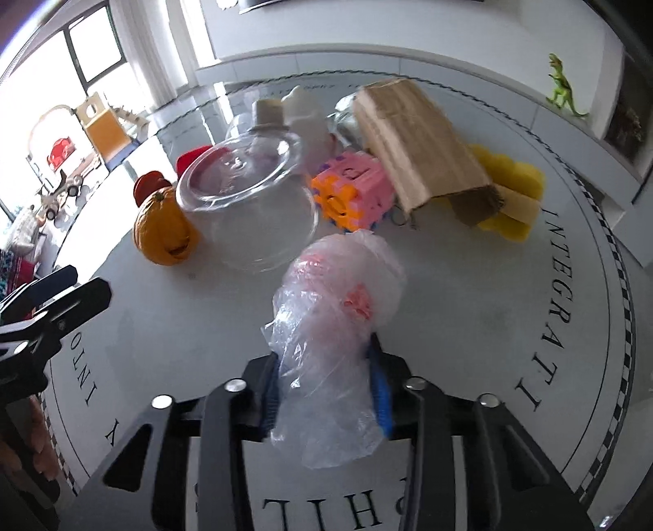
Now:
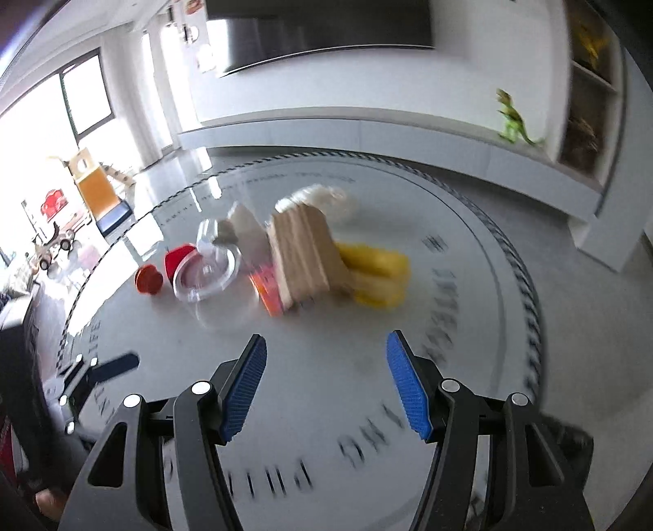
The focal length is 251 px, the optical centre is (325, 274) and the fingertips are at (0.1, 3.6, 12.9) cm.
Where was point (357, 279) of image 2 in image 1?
[498, 188]
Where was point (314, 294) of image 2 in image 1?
[454, 194]
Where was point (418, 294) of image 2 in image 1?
[536, 236]
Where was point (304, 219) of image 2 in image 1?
[419, 96]
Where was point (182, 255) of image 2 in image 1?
[197, 154]
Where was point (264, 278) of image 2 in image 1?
[343, 176]
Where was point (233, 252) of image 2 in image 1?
[289, 141]
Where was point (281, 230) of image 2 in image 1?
[387, 103]
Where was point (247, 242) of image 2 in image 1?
[307, 132]
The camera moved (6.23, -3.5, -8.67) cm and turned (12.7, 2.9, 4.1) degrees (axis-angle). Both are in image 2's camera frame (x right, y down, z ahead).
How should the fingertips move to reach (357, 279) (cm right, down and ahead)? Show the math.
Match in image 1: (498, 188)
Lens distortion: too large to triangulate
Depth ≈ 21.6 cm
Right of the camera = (x - centre x) × depth / focal length = (357 - 325) × 21.6 / 251 = 2.8 cm
Down from the camera = (y - centre y) × depth / focal length = (279 - 274) × 21.6 / 251 = 0.4 cm
From the fingertips = (right, down, depth) - fingertips = (2.8, 0.4, 21.6) - (0.1, 3.6, 12.9) = (2.7, -3.2, 8.7) cm
Between the fingers? no
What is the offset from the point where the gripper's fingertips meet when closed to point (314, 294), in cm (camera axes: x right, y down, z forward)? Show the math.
Match in image 1: (454, 194)
Lens distortion: too large to triangulate
Depth ≈ 18.8 cm
Right of the camera = (x - centre x) × depth / focal length = (314 - 325) × 18.8 / 251 = -0.8 cm
Down from the camera = (y - centre y) × depth / focal length = (294 - 274) × 18.8 / 251 = 1.5 cm
From the fingertips = (right, down, depth) - fingertips = (-0.8, 1.5, 18.8) - (0.1, 3.6, 12.9) = (-0.9, -2.1, 5.9) cm
Between the fingers? no
